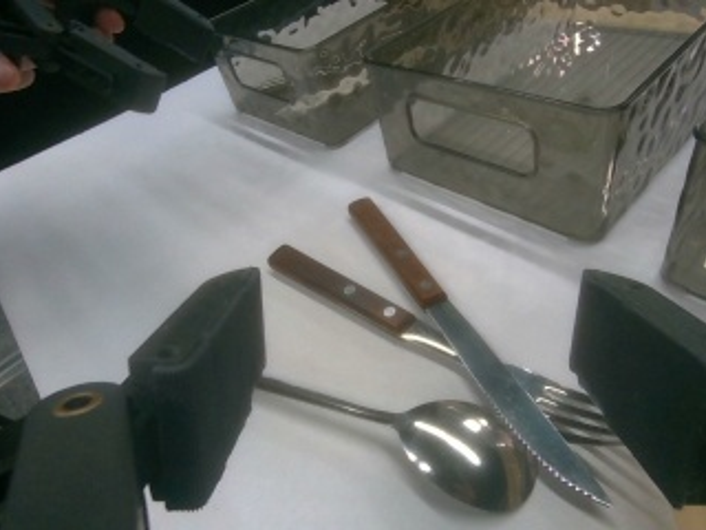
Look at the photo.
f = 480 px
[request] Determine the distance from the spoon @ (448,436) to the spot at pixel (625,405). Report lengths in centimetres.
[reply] ~10.6 centimetres
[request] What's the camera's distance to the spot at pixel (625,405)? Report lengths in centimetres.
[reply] ~8.2 centimetres
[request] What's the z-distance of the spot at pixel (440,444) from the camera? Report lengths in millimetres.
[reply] ~178 millimetres
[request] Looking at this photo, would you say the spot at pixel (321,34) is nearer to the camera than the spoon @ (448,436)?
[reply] no
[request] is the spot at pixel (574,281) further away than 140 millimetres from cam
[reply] yes
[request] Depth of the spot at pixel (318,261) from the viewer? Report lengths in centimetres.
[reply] ~28.1 centimetres
